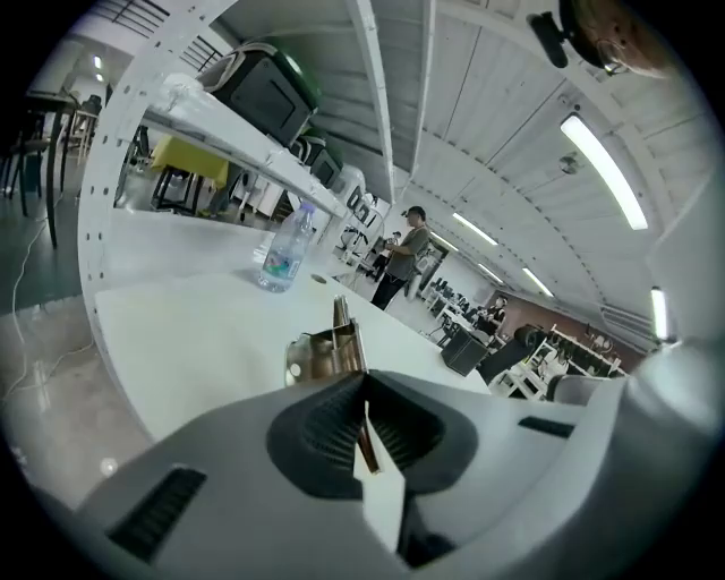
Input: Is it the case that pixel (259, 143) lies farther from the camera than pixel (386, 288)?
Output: no
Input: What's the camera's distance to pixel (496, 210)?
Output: 2.47 metres
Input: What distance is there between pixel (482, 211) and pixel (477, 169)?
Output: 1.17 metres
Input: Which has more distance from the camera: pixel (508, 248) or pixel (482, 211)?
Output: pixel (508, 248)
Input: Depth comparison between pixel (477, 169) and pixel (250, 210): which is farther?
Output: pixel (250, 210)
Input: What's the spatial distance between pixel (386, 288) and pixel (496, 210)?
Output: 2.60 metres
